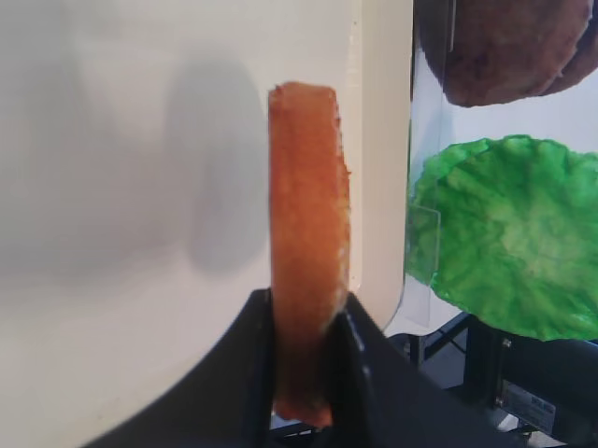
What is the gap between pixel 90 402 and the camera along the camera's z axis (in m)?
0.183

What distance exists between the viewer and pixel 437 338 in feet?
1.274

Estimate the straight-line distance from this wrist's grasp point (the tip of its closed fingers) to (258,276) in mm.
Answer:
105

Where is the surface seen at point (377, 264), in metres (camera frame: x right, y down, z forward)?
(0.046, 0.036, 0.269)

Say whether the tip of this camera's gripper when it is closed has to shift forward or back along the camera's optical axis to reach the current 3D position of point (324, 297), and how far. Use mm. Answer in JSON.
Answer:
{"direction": "back", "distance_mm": 28}

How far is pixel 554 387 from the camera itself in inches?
16.35

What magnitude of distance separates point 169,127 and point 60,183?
4.3 cm

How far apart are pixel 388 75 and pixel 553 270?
14.0cm

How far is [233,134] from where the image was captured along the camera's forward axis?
0.193 metres

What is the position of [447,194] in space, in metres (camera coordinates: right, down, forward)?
(0.088, -0.005, 0.275)

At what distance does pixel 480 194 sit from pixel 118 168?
19.5cm

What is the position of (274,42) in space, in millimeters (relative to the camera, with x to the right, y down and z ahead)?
(-11, -68, 194)

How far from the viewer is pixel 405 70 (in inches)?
8.72

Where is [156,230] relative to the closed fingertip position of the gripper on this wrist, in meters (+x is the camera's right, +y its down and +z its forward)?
(-0.058, -0.017, 0.061)

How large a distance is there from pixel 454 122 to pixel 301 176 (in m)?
0.227

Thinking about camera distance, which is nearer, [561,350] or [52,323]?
[52,323]

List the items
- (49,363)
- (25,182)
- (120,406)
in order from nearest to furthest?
(25,182) < (49,363) < (120,406)

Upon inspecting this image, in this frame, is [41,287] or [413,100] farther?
[413,100]

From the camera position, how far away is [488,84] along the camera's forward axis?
0.687 ft

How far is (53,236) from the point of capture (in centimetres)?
15.9

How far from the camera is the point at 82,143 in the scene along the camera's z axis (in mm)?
157

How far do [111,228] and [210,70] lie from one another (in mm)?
71

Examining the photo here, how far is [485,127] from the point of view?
316 mm

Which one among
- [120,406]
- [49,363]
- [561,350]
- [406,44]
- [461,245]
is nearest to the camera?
[49,363]

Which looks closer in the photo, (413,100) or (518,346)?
(413,100)

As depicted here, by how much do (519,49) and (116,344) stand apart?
205 mm

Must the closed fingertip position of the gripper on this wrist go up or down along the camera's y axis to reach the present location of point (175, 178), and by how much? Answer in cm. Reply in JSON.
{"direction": "up", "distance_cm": 3.8}
